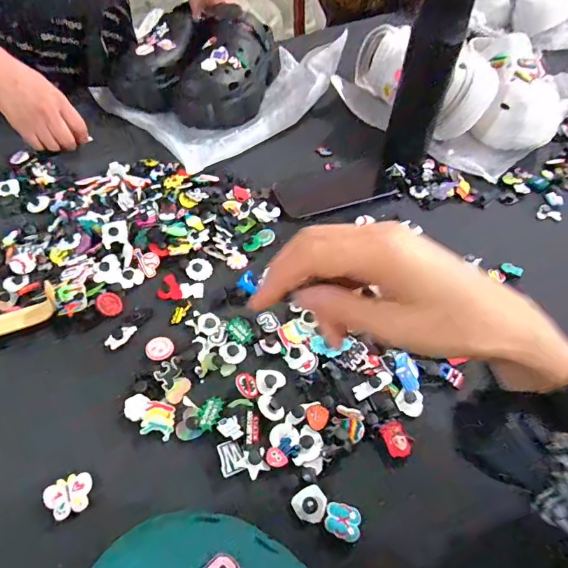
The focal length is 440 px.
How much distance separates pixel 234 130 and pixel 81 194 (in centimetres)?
23.7

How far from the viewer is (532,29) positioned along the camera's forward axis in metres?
0.99

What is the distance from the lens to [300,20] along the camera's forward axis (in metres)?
1.44

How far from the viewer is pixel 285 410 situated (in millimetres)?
395

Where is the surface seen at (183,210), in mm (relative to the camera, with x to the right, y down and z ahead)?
(-128, -93, 552)

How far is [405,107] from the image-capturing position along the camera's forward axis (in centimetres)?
62.1

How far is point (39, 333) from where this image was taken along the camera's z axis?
42.4cm

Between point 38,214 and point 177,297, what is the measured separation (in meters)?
0.22

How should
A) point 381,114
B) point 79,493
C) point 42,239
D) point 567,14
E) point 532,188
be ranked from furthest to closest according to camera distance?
point 567,14 > point 381,114 > point 532,188 > point 42,239 > point 79,493

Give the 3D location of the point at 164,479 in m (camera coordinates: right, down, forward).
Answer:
(-0.098, 0.160, 0.354)

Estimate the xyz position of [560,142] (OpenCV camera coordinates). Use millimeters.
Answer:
(436, -222, 703)

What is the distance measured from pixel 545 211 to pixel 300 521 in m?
0.51

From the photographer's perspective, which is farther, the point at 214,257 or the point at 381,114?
the point at 381,114

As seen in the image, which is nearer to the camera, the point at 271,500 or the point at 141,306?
the point at 271,500

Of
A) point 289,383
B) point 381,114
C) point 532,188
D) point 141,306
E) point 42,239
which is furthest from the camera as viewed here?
point 381,114

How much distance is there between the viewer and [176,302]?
0.47 meters

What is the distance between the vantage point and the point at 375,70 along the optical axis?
0.69 metres

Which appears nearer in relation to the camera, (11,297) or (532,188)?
(11,297)

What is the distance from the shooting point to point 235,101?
67.6 cm

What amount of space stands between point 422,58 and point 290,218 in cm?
26.6

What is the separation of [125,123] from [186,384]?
467 millimetres

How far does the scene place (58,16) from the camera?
25.89 inches

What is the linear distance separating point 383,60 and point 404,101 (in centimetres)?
9.4
